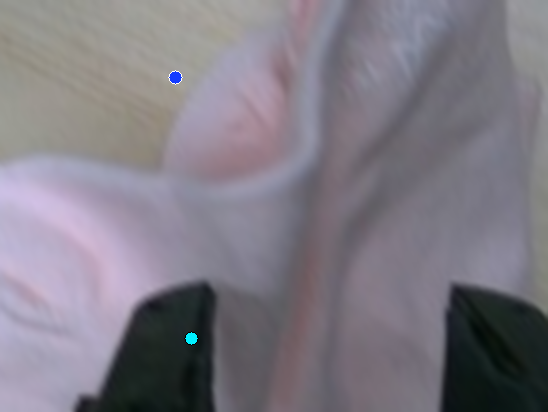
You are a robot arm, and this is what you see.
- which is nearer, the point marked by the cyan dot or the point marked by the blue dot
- the point marked by the cyan dot
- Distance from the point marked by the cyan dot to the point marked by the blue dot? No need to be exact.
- roughly 9 cm
